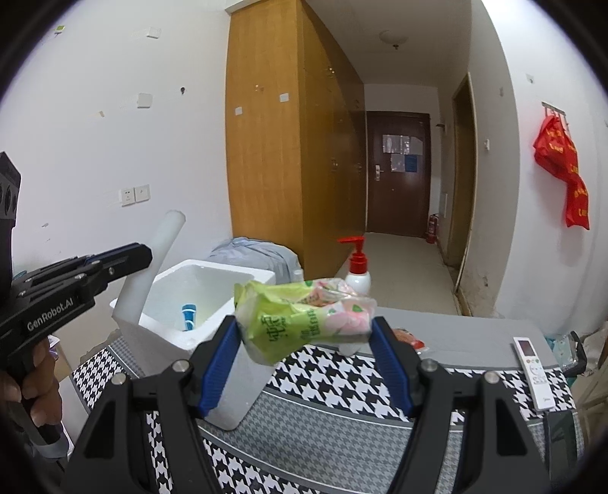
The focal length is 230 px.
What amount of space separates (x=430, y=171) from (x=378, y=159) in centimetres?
87.2

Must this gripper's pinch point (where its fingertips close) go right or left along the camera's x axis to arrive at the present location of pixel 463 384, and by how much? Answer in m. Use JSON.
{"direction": "right", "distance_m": 0.059}

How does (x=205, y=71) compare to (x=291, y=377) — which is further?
(x=205, y=71)

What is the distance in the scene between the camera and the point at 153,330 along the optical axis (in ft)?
0.624

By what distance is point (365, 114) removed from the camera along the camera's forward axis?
3.147m

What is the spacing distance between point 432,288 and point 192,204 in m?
2.144

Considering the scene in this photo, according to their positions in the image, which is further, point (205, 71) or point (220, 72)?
point (220, 72)

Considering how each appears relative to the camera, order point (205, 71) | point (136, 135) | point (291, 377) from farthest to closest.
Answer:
point (205, 71)
point (136, 135)
point (291, 377)

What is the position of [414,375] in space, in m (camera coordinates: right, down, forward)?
(0.040, 0.043, 0.071)

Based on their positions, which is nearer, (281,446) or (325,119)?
(281,446)

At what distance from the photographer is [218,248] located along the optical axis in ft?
5.215

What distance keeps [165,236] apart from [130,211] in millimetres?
1105

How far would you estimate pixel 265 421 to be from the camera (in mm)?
253

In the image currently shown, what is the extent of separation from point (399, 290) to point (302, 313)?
212.1 centimetres

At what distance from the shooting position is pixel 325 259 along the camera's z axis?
6.575ft

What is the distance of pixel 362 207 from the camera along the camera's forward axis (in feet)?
11.132

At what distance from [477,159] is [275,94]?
162.1 cm

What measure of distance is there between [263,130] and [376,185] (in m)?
2.627

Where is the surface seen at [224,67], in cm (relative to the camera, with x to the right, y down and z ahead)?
(-59.6, -143.4, 122.4)

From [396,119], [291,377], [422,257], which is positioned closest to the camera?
[291,377]

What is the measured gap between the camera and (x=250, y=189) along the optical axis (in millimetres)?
1530

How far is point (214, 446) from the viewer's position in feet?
0.680

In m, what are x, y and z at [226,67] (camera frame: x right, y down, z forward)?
(-0.588, -1.439, 1.236)

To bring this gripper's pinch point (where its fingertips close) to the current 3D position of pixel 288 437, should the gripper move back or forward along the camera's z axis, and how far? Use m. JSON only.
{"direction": "forward", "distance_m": 0.101}

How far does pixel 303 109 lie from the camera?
4.129 feet

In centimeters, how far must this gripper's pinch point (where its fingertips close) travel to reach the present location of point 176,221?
14.1

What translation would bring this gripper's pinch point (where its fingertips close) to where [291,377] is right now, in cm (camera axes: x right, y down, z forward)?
(-2.2, 14.9, 20.3)
